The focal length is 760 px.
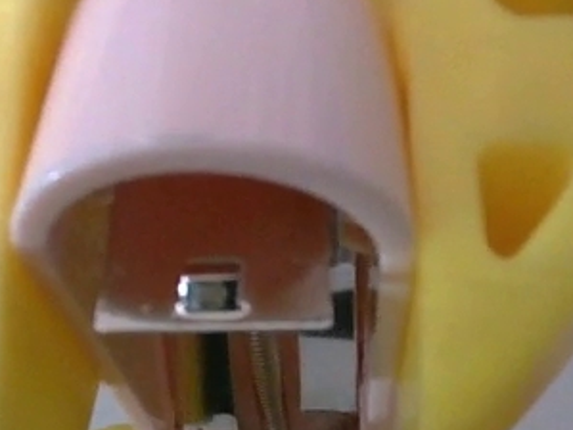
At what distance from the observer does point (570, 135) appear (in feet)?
0.128

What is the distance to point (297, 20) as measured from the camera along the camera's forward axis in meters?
0.039

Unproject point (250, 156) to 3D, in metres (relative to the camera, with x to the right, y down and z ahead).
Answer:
(-0.002, -0.003, 0.035)

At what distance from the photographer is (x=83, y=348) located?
4.8cm

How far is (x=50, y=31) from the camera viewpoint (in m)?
0.043

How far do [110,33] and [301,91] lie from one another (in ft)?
0.035

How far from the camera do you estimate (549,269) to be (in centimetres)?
3.8

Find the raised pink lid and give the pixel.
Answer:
[215,58]

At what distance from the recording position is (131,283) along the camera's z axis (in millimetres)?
44

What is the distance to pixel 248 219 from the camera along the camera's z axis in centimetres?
4.4

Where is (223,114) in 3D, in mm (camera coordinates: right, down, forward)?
(-3, -5, 35)

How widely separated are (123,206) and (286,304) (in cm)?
1.1

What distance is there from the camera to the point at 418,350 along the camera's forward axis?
0.040 meters

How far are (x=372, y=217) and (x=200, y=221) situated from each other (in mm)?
11
